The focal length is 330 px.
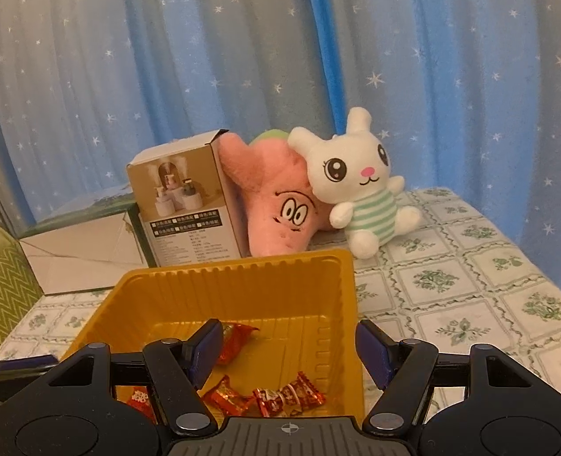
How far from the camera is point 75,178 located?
0.919m

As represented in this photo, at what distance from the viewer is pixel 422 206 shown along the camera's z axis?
53.4cm

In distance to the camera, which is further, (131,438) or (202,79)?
(202,79)

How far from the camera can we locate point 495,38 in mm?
469

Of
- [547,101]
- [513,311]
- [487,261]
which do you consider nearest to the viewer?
[513,311]

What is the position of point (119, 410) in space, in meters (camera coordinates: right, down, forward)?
(-0.033, 0.037, 0.055)

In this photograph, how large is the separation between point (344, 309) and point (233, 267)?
0.138m

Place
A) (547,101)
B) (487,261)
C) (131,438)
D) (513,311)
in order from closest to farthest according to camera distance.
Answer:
1. (131,438)
2. (513,311)
3. (487,261)
4. (547,101)

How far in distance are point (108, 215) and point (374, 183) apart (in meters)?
0.378

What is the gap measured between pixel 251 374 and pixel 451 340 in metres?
0.194

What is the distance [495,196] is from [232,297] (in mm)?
610

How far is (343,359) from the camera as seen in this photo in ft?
0.693

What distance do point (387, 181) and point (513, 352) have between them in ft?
0.882

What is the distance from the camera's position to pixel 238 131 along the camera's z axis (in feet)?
2.323

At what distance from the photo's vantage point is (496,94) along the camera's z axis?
1.710 feet

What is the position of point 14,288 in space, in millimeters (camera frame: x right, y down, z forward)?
(-980, 202, 909)

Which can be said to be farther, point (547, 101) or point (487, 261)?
point (547, 101)

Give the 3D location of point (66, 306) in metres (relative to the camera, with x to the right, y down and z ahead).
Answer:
(-0.366, 0.128, 0.468)

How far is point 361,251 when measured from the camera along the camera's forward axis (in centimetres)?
40.6

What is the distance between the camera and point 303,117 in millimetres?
589

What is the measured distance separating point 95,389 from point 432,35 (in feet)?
2.246

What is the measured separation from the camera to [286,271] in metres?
0.335

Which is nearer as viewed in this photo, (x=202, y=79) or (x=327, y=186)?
(x=327, y=186)
